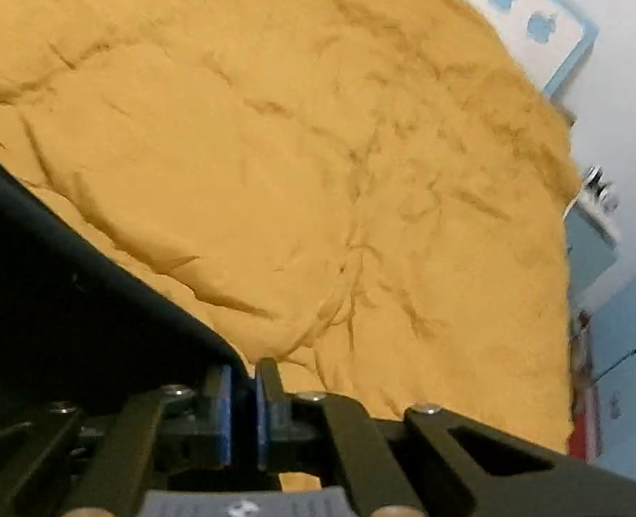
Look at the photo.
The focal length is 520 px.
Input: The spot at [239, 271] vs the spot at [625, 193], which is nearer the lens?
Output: The spot at [239, 271].
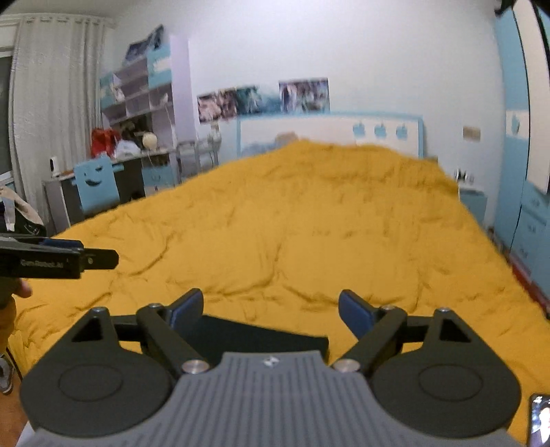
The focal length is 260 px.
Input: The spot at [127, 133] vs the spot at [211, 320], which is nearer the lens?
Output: The spot at [211, 320].
